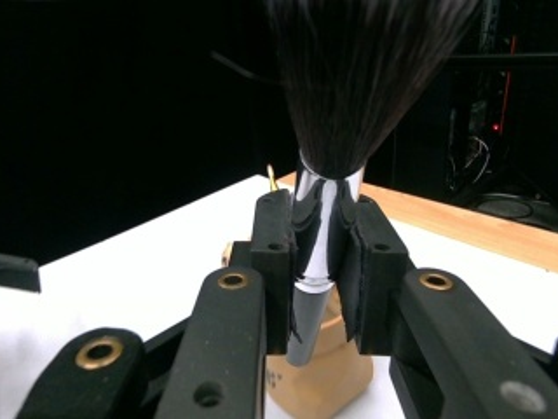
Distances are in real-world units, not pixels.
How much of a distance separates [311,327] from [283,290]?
0.136 feet

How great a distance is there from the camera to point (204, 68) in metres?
1.081

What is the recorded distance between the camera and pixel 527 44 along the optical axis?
1544mm

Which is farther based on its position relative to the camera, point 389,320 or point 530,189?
point 530,189

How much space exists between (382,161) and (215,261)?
1.173m

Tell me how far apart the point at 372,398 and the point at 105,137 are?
960 mm

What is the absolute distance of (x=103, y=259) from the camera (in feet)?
1.422

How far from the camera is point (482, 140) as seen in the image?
1.736 metres

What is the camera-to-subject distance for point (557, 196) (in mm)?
1477

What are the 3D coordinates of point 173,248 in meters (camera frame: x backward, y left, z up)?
(-0.433, 0.120, -0.045)

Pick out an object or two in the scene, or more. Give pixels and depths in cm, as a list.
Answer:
- black-bristled makeup brush (321, 217): 8.6 cm

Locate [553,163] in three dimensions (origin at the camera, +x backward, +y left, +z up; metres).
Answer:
(-1.478, -1.081, 0.182)

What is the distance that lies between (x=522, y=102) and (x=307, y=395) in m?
1.845

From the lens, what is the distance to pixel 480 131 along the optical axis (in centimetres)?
174.9

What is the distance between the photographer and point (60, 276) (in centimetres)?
41.3

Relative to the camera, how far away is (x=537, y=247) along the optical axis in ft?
1.216

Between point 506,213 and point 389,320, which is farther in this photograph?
point 506,213

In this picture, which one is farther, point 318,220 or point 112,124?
point 112,124
